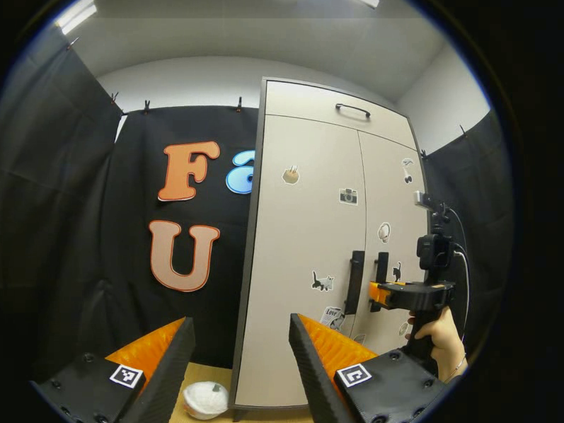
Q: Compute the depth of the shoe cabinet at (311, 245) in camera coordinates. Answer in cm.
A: 46.5 cm
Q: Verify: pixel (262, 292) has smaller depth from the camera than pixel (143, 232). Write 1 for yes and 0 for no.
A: 1
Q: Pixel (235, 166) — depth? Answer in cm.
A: 106.2 cm
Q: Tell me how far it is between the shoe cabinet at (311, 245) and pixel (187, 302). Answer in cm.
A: 82.5 cm
